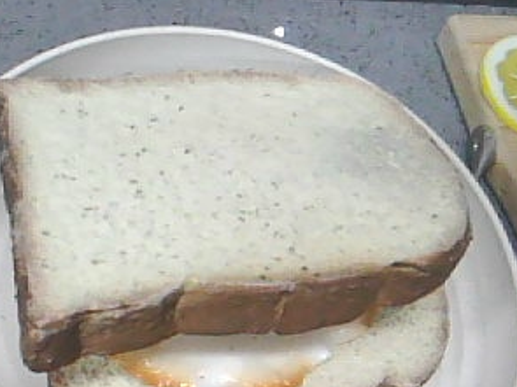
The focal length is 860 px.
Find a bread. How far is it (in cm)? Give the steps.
Pixel: (190, 200)
Edges: (11, 227), (455, 165)
Apparent size = sqrt((455 - 11)^2 + (227 - 165)^2) = 448 px
Physical size ≈ 14.0 cm
Depth = focal length * physical size / apparent size = 860 * 14.0 / 448 = 26.9 cm
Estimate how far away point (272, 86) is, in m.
0.29
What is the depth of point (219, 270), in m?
0.23
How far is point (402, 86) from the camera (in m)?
0.36
